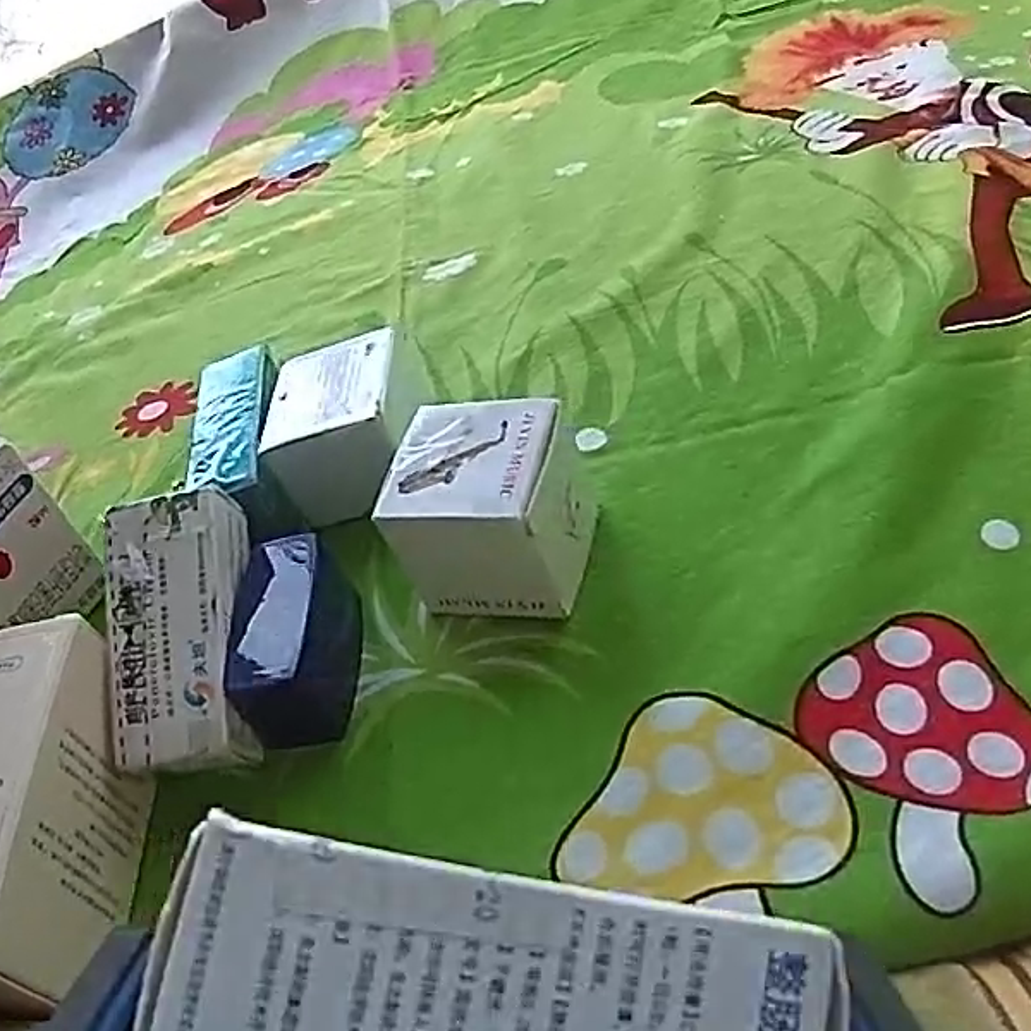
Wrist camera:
Going by the photo, to move the small white box at [487, 509] to where the blue box at [296, 610] is, would you go right or left? -> left
Is the blue box at [296, 610] over 0.06 metres across? -> no
